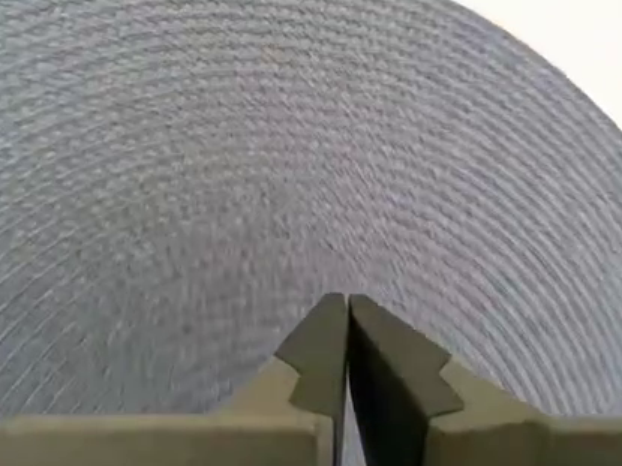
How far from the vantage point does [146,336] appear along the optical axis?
0.134 m

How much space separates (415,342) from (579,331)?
0.361 feet

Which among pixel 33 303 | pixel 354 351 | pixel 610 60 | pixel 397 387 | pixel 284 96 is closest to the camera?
pixel 397 387

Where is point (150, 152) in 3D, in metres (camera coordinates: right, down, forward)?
(-0.047, -0.024, 0.142)

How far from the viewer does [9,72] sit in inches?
5.31

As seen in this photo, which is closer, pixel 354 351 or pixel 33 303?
pixel 354 351

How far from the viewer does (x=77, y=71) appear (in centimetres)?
13.9

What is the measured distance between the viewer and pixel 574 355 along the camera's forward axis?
160mm

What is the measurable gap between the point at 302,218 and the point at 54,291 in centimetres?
7.2

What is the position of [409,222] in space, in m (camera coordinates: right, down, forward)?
(0.031, -0.003, 0.156)

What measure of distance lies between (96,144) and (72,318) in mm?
49

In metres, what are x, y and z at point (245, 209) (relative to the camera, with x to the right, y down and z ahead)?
(-0.020, -0.007, 0.147)

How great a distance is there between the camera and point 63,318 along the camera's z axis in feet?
0.422

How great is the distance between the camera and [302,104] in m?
0.154

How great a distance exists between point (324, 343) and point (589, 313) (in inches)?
4.95

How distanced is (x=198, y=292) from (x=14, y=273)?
0.159 ft

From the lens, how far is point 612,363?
16.4cm

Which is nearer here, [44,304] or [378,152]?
[44,304]

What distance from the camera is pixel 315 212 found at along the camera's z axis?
0.498ft

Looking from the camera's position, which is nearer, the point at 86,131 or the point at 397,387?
the point at 397,387

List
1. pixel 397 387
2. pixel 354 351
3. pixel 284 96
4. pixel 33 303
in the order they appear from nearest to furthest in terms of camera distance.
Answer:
pixel 397 387 < pixel 354 351 < pixel 33 303 < pixel 284 96

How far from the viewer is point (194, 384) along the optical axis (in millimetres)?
135

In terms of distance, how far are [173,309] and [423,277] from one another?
0.076m
